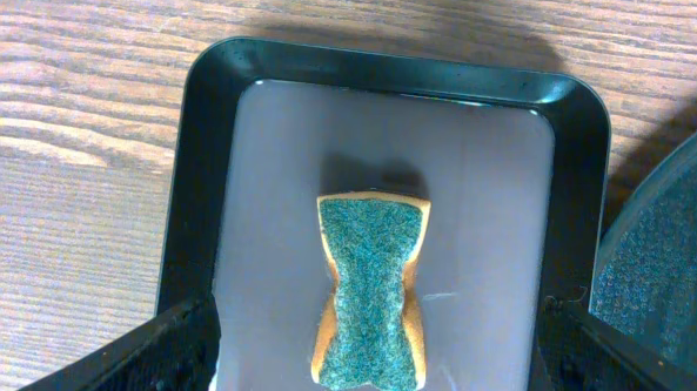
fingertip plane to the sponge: 1.9 inches
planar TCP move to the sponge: 0.1 inches left and 2.8 inches down
